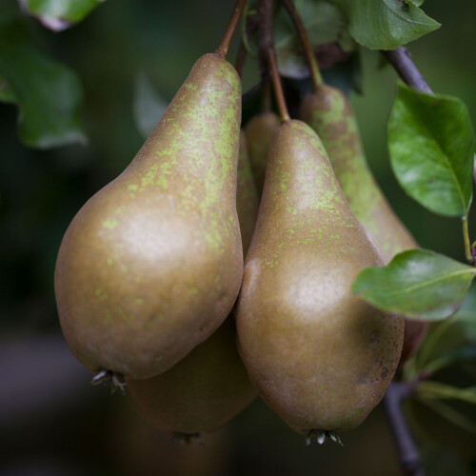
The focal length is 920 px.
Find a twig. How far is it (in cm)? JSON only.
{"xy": [406, 69], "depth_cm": 33.8}
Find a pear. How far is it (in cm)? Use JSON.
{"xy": [158, 239], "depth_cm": 28.4}
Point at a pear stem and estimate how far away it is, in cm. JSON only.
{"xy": [278, 87], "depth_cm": 34.8}
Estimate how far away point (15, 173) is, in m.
0.511
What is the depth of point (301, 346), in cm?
28.8
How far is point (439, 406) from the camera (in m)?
0.493
